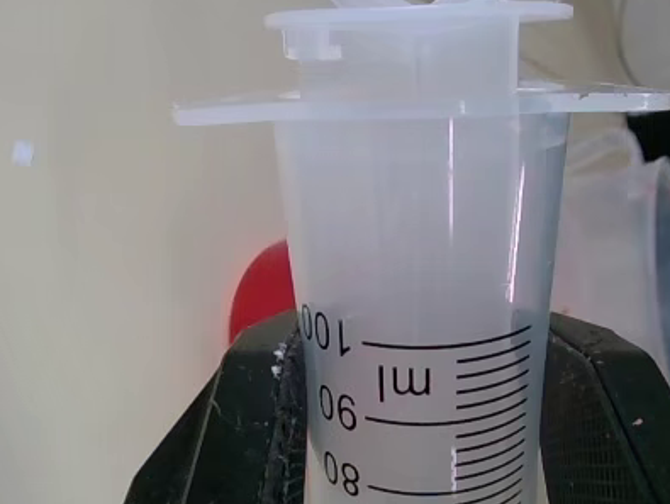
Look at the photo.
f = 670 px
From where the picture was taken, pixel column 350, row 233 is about 8.1 centimeters away.
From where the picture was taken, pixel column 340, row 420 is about 8.7 centimeters away.
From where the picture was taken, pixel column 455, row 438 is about 8.3 centimeters away.
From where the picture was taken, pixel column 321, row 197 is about 8.2 centimeters away.
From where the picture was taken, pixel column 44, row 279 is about 14.2 centimeters away.
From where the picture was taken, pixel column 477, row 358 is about 8.1 centimeters away.
